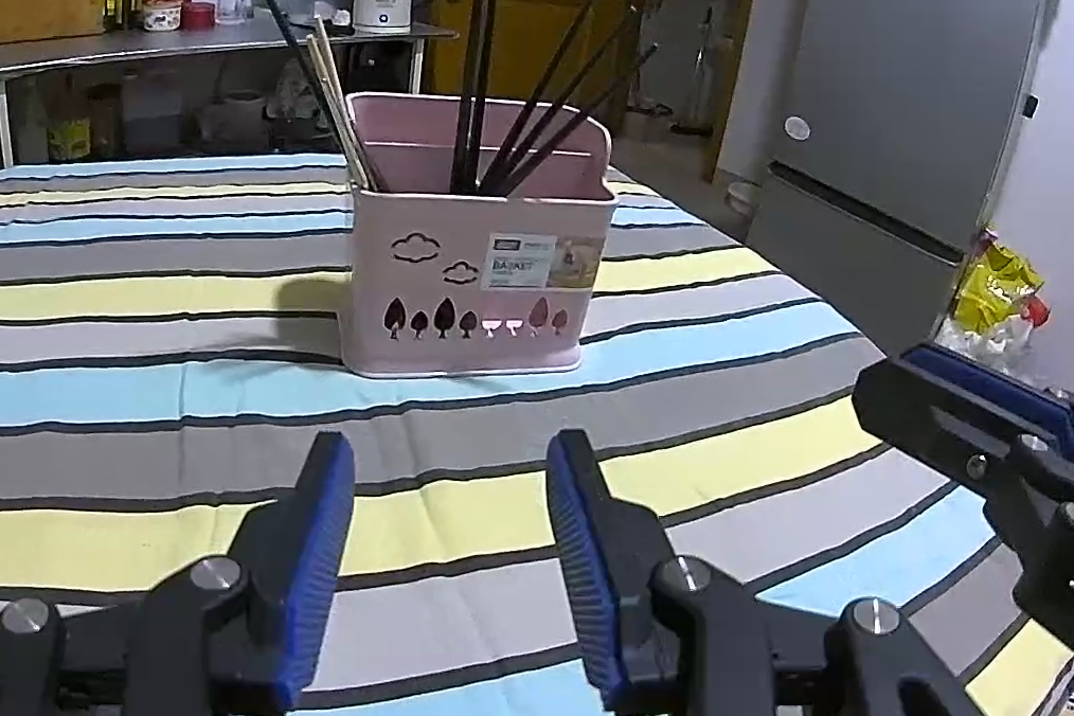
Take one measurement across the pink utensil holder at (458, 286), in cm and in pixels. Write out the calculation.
Actual size ≈ 13.9 cm
Opposite edges: (351, 233), (603, 243)
Apparent size = √((603 − 351)² + (243 − 233)²) = 252 px
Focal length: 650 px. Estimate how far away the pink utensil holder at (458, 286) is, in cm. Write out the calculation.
Depth = focal length × actual size ÷ apparent size = 650 × 13.9 ÷ 252 = 35.9 cm
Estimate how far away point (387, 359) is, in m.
0.368
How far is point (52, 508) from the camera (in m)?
0.244
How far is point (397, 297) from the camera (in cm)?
35.1
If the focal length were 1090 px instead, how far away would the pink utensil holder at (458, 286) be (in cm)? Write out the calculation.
Depth = focal length × actual size ÷ apparent size = 1090 × 13.9 ÷ 252 = 60.1 cm
